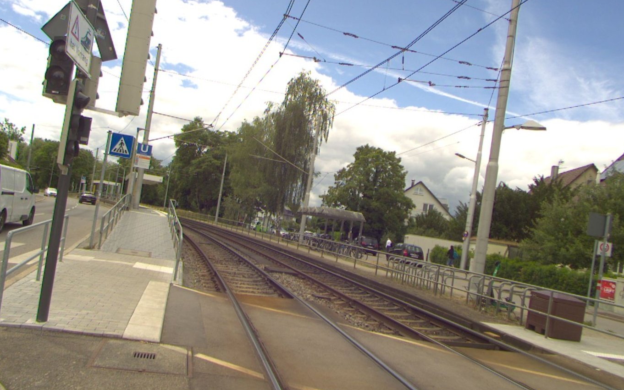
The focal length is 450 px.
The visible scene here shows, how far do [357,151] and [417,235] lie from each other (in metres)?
17.1

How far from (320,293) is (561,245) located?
20.0 meters

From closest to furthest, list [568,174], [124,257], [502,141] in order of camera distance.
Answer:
[124,257] → [502,141] → [568,174]

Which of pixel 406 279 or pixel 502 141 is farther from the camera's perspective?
pixel 406 279

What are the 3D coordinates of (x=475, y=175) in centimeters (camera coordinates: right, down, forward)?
(1145, -131, 3263)

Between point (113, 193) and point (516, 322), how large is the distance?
5920 cm

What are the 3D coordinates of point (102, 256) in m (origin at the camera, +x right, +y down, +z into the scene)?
(-5.17, 1.47, 10.85)

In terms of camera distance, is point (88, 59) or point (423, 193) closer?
point (88, 59)

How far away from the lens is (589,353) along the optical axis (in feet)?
27.7

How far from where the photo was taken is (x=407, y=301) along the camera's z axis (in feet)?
41.5

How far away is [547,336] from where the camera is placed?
9.34m

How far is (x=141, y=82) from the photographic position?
196 inches

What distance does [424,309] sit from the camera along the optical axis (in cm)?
1183

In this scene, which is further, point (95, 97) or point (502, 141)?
point (502, 141)

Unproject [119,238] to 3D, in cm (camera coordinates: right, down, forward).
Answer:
(-619, 136, 1415)

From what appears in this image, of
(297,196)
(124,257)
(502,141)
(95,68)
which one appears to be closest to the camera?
(95,68)

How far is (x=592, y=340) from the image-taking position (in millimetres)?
10276

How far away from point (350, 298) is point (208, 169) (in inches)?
2357

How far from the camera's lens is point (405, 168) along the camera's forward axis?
59.5 metres

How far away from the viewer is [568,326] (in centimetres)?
948

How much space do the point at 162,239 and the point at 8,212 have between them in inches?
188

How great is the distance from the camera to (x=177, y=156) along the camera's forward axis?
76.3m

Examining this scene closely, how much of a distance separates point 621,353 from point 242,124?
52183 mm
